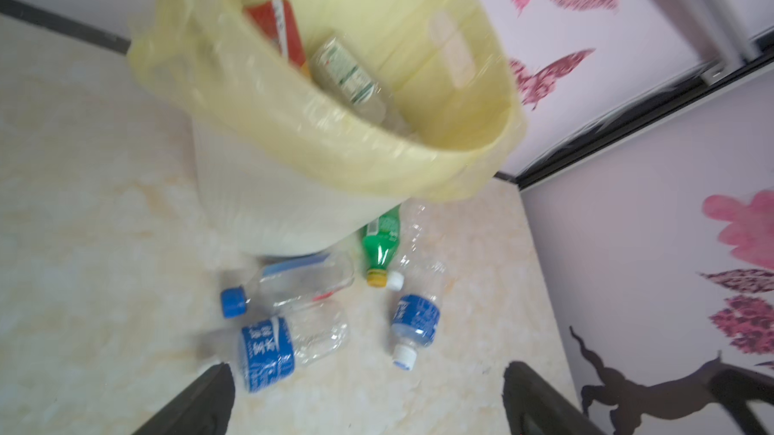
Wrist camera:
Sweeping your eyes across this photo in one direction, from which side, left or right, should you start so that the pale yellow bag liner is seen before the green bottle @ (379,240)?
Left.
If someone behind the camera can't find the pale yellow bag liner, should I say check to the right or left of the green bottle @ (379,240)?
Left.
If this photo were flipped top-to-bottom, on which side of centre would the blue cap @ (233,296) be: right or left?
Left.
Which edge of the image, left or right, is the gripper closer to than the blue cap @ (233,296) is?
Right.
